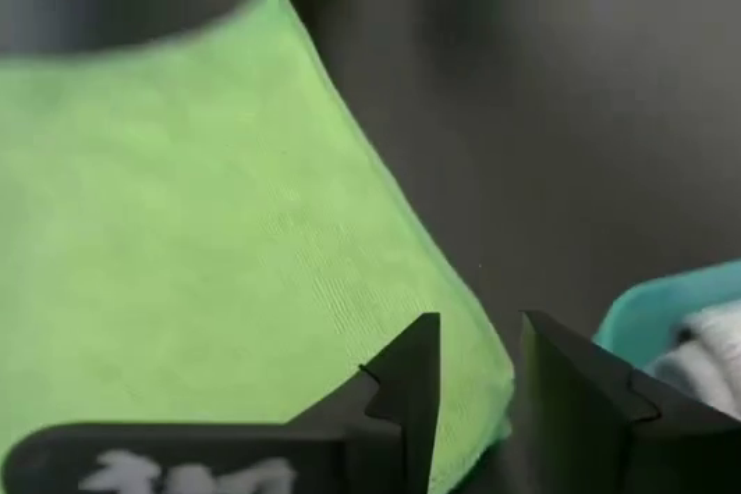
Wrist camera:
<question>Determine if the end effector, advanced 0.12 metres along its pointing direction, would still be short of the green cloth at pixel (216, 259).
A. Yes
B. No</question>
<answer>B. No</answer>
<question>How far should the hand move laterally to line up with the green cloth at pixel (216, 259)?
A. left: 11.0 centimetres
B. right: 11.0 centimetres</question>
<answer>A. left: 11.0 centimetres</answer>
